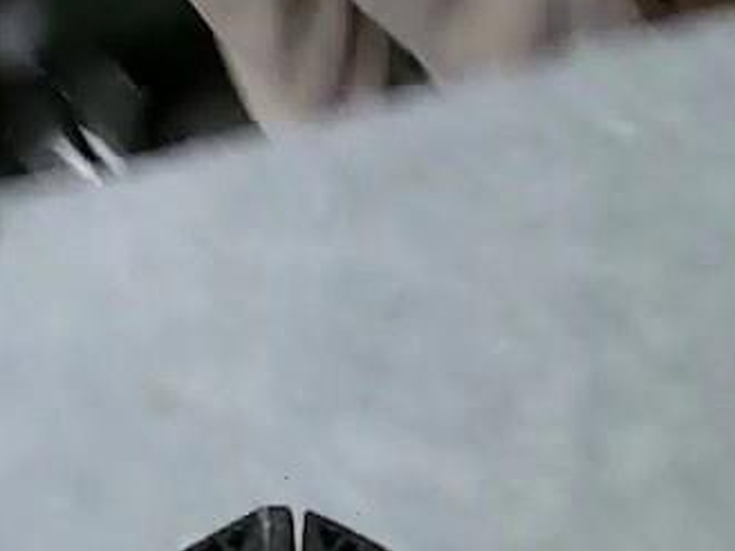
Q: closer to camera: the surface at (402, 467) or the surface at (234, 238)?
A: the surface at (402, 467)
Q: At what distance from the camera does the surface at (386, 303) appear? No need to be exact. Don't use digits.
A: forty-seven centimetres
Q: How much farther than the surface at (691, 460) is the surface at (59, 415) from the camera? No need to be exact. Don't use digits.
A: nineteen centimetres
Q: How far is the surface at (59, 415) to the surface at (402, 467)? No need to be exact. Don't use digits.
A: twenty-two centimetres
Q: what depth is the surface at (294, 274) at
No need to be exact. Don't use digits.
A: fifty-one centimetres
